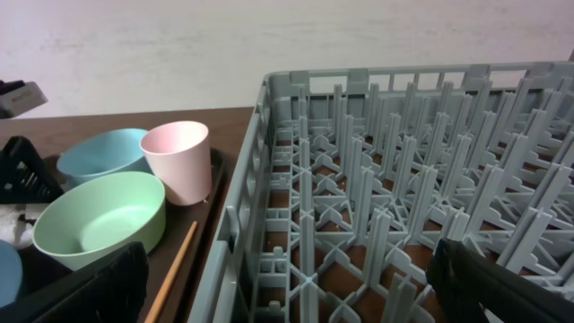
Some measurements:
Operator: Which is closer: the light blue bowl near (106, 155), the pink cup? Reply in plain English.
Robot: the pink cup
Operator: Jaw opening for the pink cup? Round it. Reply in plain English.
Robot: 6 centimeters, roughly.
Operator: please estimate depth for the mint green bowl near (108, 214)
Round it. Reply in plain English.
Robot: The mint green bowl near (108, 214) sits about 34 centimeters away.
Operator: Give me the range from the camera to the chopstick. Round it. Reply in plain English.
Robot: I'd estimate 26 centimeters.
